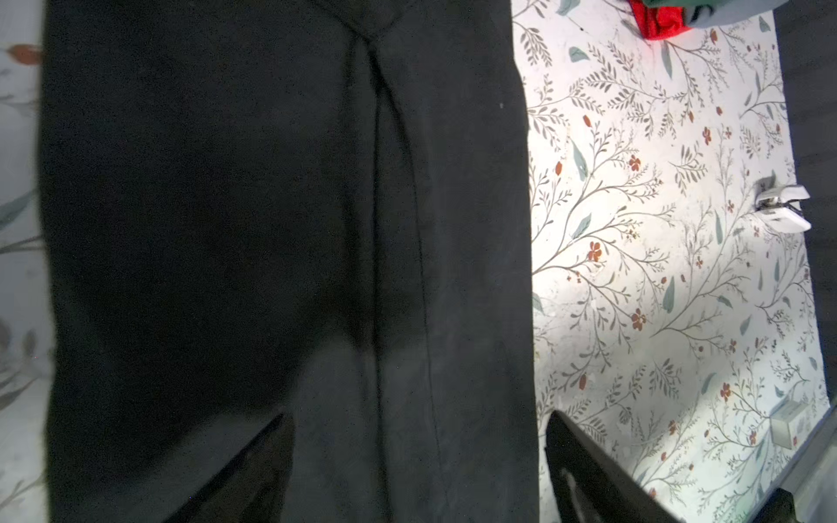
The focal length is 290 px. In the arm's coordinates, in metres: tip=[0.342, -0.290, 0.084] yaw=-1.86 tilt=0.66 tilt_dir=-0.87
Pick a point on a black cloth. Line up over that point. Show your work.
Black cloth: pixel (286, 195)
Going straight down, the gripper lands at: (375, 384)
Error right in the picture ≈ -0.040 m
Error up in the picture ≈ 0.080 m
Picture right, in the arm's axes = (cos(yaw), sin(yaw)) = (cos(-1.86), sin(-1.86)) = (-0.285, -0.958)
Picture up, in the arm's axes = (-sin(yaw), cos(yaw)) = (0.958, -0.285)
Move = error right × picture right + error up × picture up = -0.040 × (-0.285, -0.958) + 0.080 × (0.958, -0.285) = (0.088, 0.016) m
Target = tip + move = (0.342, -0.290) + (0.088, 0.016) = (0.430, -0.274) m
Length of the move = √(0.088² + 0.016²) = 0.089 m
Lined up before moving (within 0.02 m)? 0.089 ≥ 0.02, so no
